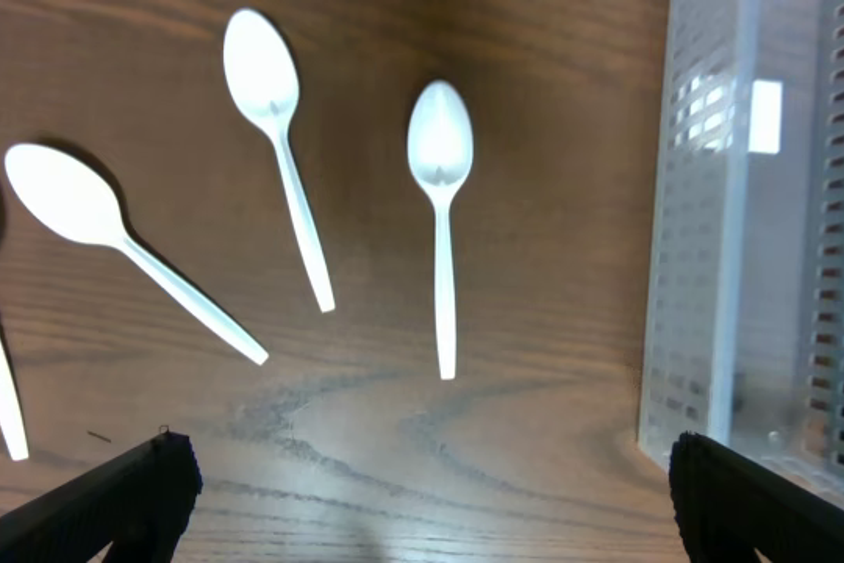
What left-right shift would put the TCP in line with the spoon at (67, 196)? Tell me briefly.
About 19.5 cm to the left.
Figure out the distance from the fingertips to the utensil handle at (199, 305). Tell me briefly.
About 23.1 cm from the utensil handle at (199, 305).
